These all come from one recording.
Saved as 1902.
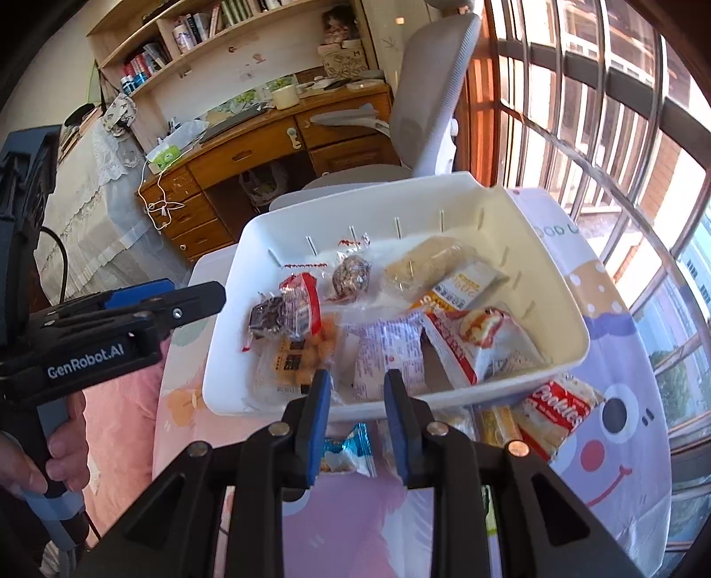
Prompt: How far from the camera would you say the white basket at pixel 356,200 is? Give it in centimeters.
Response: Approximately 30.6 cm.

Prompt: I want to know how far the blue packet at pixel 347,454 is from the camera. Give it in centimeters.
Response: Around 19.9 cm.

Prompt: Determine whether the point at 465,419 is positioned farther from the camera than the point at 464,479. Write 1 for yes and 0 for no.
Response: 1

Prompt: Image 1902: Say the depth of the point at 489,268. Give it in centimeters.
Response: 28.1 cm, roughly.

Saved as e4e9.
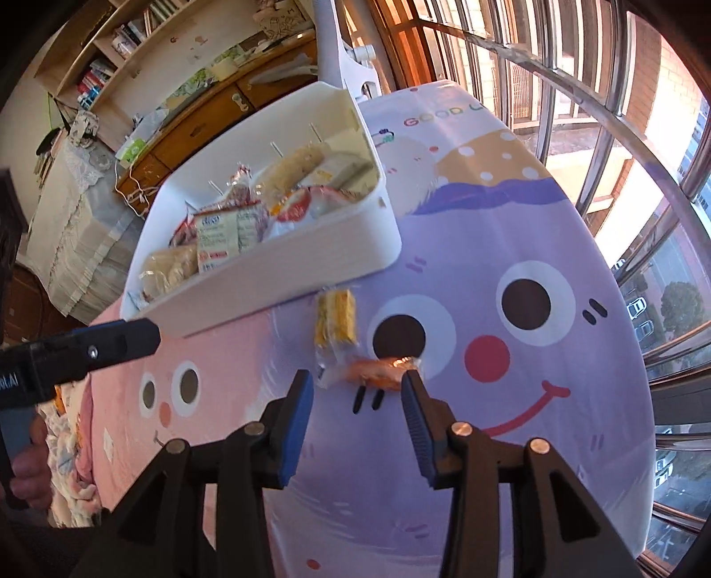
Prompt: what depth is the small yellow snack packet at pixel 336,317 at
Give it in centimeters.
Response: The small yellow snack packet at pixel 336,317 sits about 19.6 cm away.

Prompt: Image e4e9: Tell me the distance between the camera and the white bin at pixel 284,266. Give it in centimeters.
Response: Around 18.4 cm.

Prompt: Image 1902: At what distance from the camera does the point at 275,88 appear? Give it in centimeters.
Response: Close to 101.4 cm.

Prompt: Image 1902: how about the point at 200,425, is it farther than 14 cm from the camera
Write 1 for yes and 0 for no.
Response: 1

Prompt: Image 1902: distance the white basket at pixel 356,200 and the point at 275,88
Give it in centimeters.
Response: My estimate is 128.7 cm.

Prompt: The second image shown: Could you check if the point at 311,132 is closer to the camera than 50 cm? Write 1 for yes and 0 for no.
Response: 1

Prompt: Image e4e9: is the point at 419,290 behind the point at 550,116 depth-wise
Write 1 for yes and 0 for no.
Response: 0

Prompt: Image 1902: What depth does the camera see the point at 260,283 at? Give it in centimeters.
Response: Somewhere near 32.1 cm.

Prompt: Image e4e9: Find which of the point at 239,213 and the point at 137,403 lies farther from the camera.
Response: That would be the point at 137,403.

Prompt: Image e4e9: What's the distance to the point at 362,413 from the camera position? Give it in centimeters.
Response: 18.7 cm.

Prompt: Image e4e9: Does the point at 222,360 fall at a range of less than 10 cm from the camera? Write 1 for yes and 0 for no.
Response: 0

